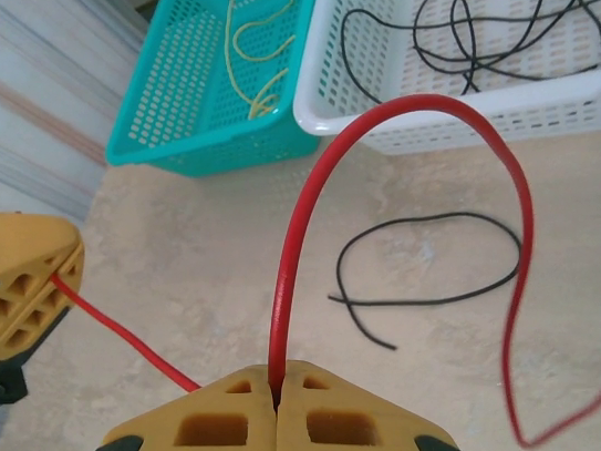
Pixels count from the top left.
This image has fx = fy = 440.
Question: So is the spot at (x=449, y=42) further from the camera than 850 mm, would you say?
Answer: No

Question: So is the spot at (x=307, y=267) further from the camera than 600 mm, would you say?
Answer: No

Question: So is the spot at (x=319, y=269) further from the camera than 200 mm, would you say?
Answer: Yes

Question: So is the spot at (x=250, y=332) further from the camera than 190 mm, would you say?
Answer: Yes

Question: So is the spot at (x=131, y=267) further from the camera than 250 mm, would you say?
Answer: Yes

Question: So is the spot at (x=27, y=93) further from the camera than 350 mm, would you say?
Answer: Yes

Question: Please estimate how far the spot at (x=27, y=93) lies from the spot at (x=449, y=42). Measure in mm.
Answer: Approx. 617 mm

